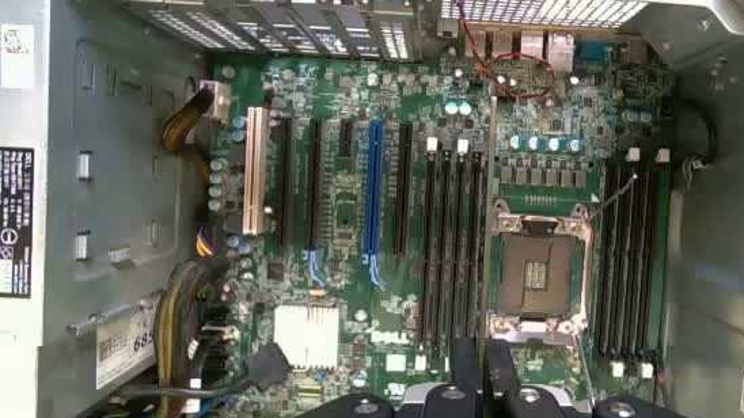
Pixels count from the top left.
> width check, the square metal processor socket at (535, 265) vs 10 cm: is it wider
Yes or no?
no
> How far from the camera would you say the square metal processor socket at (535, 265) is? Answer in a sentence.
The square metal processor socket at (535, 265) has a depth from the camera of 37.3 cm.
